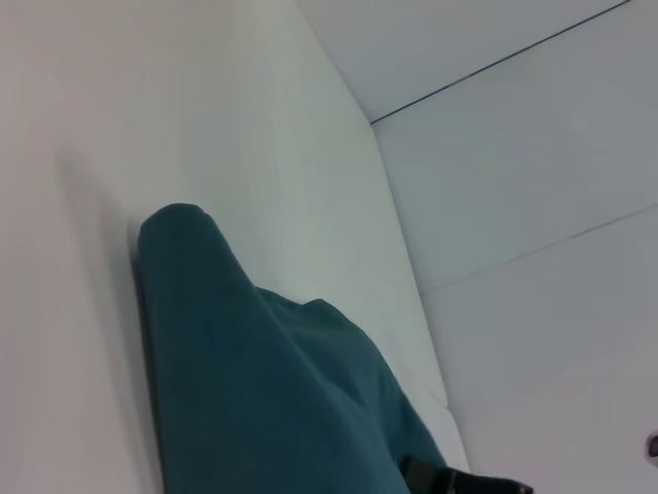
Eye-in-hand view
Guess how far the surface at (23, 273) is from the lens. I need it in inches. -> 9.8
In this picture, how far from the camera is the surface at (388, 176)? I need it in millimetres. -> 1140
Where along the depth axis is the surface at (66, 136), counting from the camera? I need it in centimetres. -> 30.8
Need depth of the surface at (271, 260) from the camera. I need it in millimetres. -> 488
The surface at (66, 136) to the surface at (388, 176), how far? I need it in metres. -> 0.871
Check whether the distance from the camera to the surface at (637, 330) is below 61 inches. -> yes
